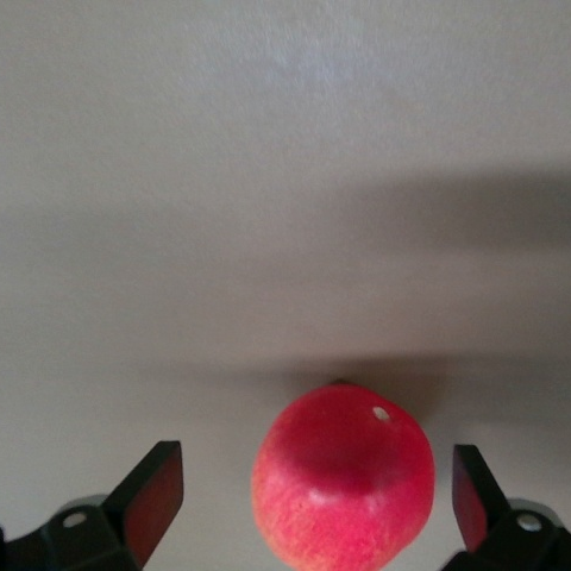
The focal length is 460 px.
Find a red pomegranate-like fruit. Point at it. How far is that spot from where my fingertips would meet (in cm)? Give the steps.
Where the fingertips would meet: pixel (321, 454), depth ≈ 16.4 cm
Red pomegranate-like fruit: pixel (343, 488), depth ≈ 16.9 cm
Ahead = object depth - fingertip depth = 16.9 - 16.4 = 0.5 cm
Right of the fingertips ≈ 0.8 cm
Down from the fingertips ≈ 1.4 cm
Straight-line distance = √(ahead² + right² + down²) = √(0.5² + 0.8² + 1.4²) = 1.7 cm
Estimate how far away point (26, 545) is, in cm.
10.4
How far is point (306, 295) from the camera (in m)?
0.21
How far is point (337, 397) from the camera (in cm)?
19.3
